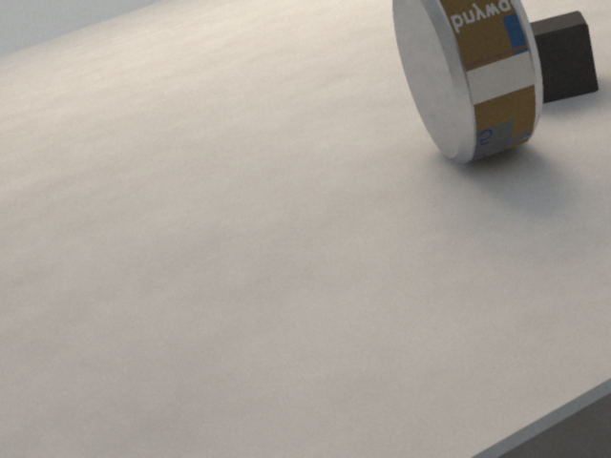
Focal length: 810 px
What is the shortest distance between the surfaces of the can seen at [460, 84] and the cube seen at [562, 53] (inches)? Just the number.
0.8
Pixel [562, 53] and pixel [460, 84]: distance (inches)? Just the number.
4.0
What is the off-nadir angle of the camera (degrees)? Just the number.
69
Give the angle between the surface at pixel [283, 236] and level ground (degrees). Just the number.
0
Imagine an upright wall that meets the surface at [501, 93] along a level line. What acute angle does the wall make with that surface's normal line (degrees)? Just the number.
82
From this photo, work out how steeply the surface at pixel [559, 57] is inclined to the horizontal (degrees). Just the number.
90
